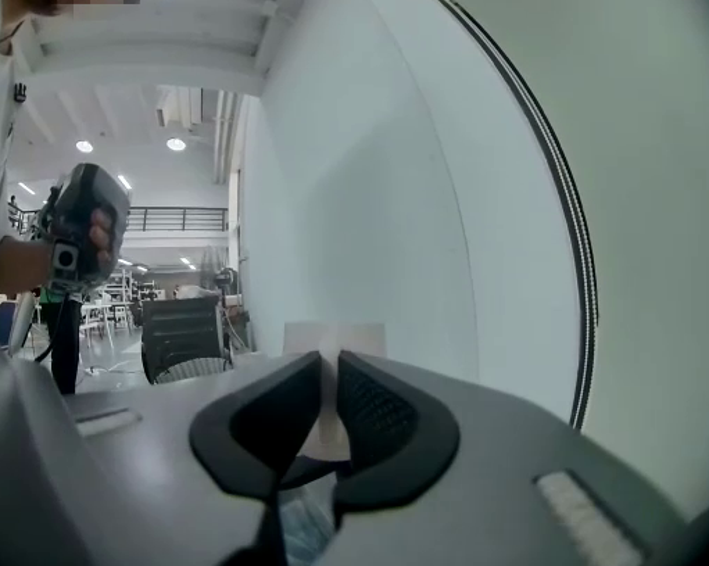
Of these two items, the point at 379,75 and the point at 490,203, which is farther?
the point at 379,75

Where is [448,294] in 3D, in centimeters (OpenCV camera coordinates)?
(11.7, 1.6, 25.4)

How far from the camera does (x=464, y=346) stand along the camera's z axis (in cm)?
24.0

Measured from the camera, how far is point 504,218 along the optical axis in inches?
6.91

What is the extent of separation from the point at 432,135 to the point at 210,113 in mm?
6408

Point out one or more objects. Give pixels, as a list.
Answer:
- cup (332,335)

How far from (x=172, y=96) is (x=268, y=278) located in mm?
5697

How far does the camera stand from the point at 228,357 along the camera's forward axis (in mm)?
1191

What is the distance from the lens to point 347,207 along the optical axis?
41.2cm

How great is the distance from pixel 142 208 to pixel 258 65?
6402mm

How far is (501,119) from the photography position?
14.9 centimetres

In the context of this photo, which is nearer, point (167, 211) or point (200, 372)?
point (200, 372)

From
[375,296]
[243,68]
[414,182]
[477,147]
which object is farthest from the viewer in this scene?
[243,68]

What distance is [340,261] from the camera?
1.478ft

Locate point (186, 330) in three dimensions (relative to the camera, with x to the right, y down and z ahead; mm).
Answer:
(-978, 318, 1022)

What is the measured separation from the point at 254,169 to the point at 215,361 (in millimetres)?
1381

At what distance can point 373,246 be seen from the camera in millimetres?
362

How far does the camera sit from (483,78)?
5.66 inches
